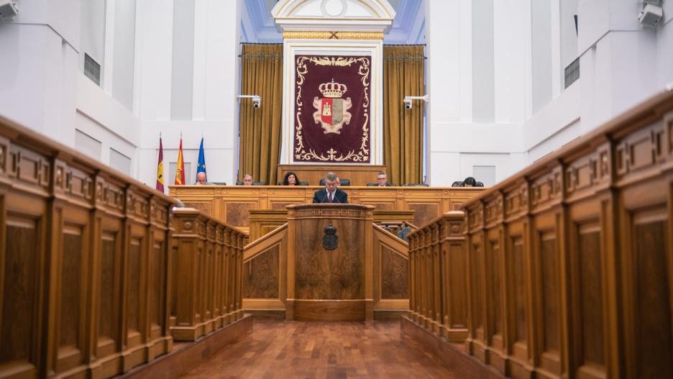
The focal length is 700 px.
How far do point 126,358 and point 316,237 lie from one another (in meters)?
4.72

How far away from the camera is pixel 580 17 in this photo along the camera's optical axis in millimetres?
9719

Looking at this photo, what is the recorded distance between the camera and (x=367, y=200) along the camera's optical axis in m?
11.9

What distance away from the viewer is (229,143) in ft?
46.6

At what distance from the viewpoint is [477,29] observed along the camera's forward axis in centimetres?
1456

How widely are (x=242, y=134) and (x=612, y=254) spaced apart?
14.0 m

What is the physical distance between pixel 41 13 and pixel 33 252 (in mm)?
7619

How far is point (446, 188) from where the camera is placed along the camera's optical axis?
11.8 m

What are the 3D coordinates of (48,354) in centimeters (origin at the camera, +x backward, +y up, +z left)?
(-247, -58, 101)

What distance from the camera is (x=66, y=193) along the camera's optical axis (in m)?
2.69

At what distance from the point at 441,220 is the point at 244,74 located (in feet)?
38.3

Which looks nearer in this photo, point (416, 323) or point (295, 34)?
point (416, 323)

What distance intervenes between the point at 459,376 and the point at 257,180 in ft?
39.6

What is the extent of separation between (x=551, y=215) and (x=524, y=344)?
27.6 inches

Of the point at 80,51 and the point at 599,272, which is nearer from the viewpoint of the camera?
the point at 599,272

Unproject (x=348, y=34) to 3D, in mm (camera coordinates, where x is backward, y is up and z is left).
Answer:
(-15086, 3322, -255)

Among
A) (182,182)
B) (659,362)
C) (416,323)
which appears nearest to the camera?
(659,362)

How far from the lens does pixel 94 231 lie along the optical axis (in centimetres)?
295

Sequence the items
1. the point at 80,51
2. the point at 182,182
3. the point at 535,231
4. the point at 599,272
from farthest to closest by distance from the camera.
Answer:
the point at 182,182 → the point at 80,51 → the point at 535,231 → the point at 599,272

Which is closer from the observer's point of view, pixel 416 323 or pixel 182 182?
pixel 416 323

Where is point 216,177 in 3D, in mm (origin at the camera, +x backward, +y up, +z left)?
(-14164, 247, 2430)

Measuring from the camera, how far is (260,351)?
5.21m

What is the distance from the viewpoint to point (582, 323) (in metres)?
2.53
